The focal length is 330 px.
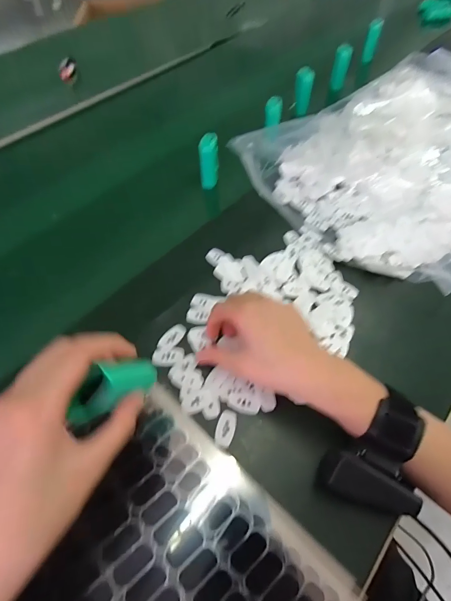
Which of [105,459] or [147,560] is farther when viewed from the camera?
[147,560]

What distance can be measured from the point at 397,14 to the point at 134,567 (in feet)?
4.971

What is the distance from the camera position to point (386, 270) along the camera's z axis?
0.394 meters

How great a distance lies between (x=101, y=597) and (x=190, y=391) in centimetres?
15.9

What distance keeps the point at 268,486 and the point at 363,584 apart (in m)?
0.092

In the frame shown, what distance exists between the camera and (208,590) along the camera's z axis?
0.240 metres

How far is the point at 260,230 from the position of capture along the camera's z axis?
0.449 m

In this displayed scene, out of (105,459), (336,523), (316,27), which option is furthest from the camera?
(316,27)

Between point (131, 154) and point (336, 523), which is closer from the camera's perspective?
point (336, 523)

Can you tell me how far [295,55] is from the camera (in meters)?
1.097

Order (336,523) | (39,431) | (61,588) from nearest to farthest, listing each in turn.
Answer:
(39,431), (61,588), (336,523)

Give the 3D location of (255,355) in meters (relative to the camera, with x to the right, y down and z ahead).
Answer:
(0.025, 0.047, 0.284)

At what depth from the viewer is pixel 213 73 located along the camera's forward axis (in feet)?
2.236

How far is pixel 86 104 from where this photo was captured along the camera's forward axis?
2.005ft

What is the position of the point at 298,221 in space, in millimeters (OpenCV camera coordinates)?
(97, -106, 446)

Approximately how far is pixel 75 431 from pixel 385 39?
4.803ft

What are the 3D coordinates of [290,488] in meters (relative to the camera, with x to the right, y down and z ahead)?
(0.056, 0.162, 0.288)

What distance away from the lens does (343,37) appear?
41.79 inches

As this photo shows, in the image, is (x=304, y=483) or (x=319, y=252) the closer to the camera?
(x=304, y=483)

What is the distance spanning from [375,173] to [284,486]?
401mm

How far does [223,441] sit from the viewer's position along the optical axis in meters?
0.302

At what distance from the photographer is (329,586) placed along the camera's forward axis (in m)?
0.244

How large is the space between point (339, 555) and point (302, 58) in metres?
1.315
